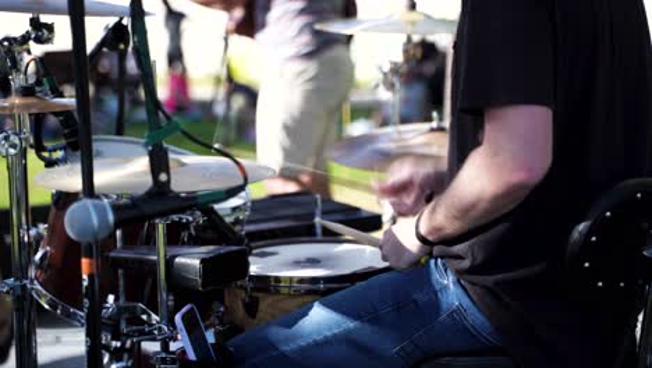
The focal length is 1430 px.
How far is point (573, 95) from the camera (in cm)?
266.2
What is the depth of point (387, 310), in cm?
278.9
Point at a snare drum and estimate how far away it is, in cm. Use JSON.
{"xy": [298, 275], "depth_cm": 328.5}
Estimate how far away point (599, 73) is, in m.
2.664
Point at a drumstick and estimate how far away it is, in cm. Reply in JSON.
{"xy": [351, 233], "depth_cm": 318.2}
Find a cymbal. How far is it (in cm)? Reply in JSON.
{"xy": [142, 181], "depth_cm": 298.3}
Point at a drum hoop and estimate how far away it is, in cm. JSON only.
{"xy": [303, 280], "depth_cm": 326.9}
